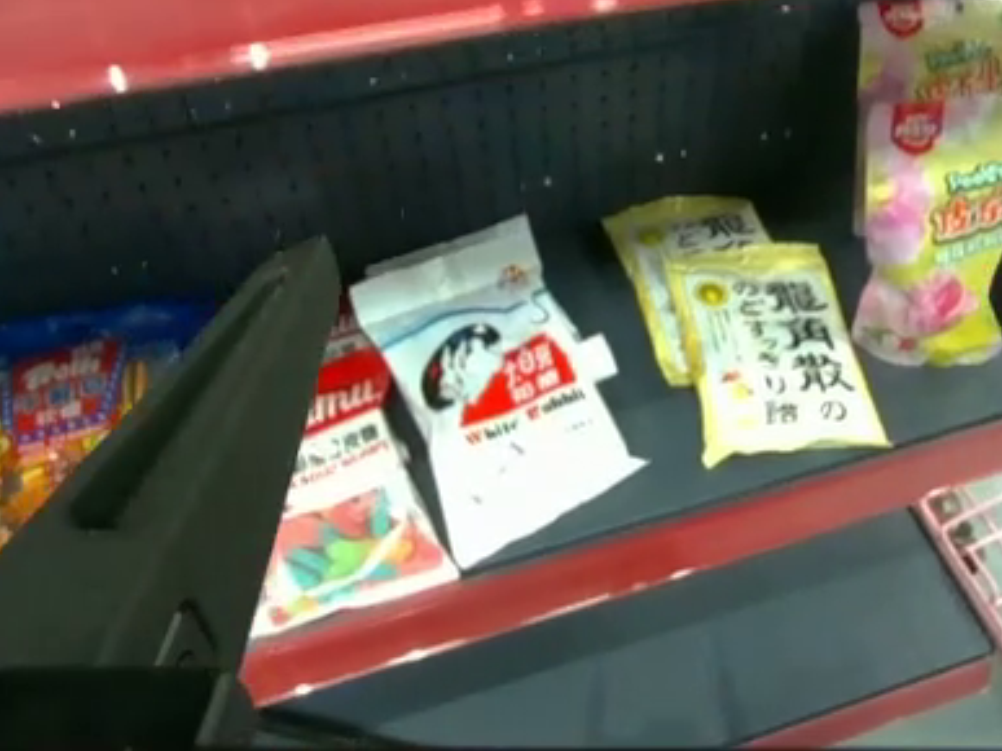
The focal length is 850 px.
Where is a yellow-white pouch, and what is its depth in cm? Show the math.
Location: (767, 345)
Endpoints: (693, 369), (848, 339)
Size in pixels = √((848 − 693)² + (369 − 339)²) = 158 px
True size ≈ 12.3 cm
Depth = focal length × true size ÷ size in pixels = 850 × 12.3 ÷ 158 = 66.2 cm
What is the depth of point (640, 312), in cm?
67.7
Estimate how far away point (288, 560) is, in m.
0.518
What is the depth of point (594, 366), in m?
0.610
